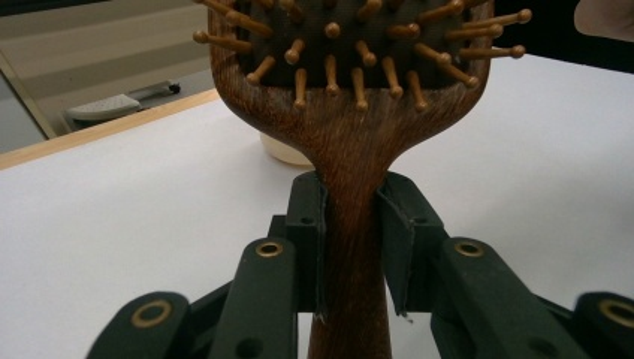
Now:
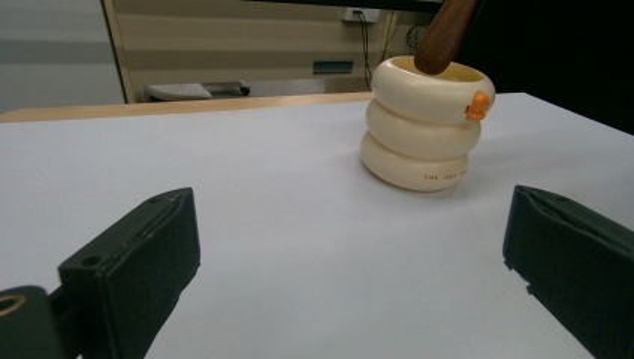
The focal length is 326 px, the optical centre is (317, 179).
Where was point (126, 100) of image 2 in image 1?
[45, 135]
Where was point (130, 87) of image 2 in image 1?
[43, 118]
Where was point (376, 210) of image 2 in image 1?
[282, 194]
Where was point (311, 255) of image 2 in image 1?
[220, 257]
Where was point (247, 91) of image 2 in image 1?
[177, 89]
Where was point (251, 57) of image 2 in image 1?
[167, 54]
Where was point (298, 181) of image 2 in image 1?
[206, 186]
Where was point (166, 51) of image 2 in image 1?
[71, 70]
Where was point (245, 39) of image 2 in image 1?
[154, 36]
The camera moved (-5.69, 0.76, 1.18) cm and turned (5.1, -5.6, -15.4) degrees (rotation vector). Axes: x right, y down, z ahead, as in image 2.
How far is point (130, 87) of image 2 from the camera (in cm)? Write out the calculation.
In image 1: (43, 118)
Lens distortion: small
With the camera's turn undone = (43, 118) rotated by (-5.1, 5.6, 15.4) degrees = (117, 90)
Disparity in x = 117 - 130 = -13 px
Pixels from centre = 117 - 317 = -200 px
Depth = (focal length × move right - pixels from centre × move ahead) / disparity = (326 × (-5.69) - (-200) × 1.18) / (-13) = (-1854.94 - (-236)) / (-13) = -1618.94 / (-13) = 124.5 cm
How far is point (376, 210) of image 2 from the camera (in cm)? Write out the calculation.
In image 1: (282, 194)
Lens distortion: small
With the camera's turn undone = (282, 194) rotated by (-5.1, 5.6, 15.4) degrees = (307, 217)
Disparity in x = 307 - 376 = -69 px
Pixels from centre = 307 - 317 = -10 px
Depth = (focal length × move right - pixels from centre × move ahead) / disparity = (326 × (-5.69) - (-10) × 1.18) / (-69) = (-1854.94 - (-11.8)) / (-69) = -1843.14 / (-69) = 26.7 cm
